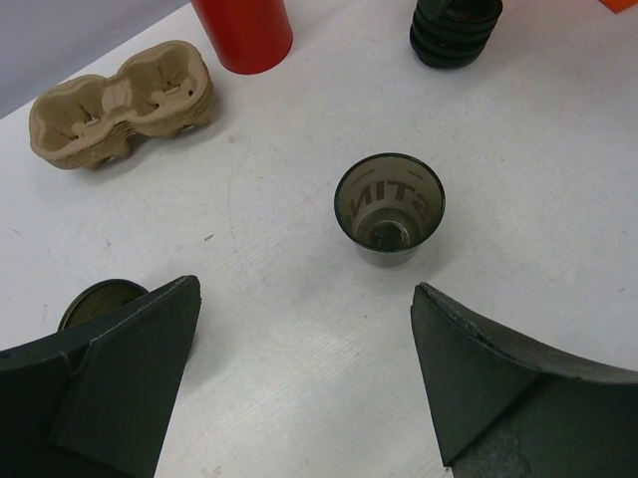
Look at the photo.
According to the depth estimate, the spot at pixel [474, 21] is 15.8 inches from the camera.
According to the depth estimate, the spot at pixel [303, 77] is 19.4 inches from the camera.
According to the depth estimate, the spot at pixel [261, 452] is 13.9 inches from the camera.
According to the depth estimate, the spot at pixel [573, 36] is 17.8 inches from the camera.
